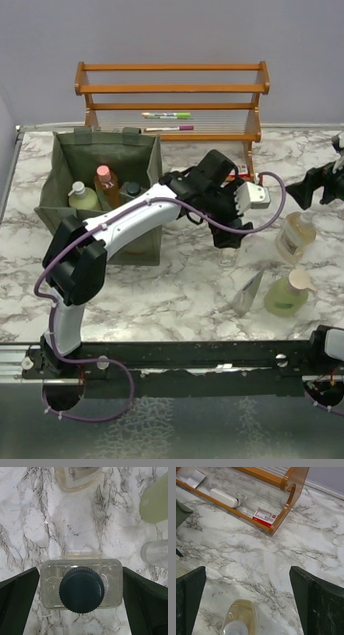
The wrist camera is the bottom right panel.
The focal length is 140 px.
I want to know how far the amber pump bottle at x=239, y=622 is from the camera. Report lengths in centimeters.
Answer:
18.3
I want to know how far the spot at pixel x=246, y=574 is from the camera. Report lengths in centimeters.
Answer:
38.5
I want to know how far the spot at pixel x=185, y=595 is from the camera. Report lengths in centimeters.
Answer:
10.1
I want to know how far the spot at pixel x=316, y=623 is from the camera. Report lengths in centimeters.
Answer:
9.2
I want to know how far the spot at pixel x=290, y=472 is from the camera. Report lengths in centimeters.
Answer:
28.4
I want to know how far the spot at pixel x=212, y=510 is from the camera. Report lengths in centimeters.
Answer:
47.2
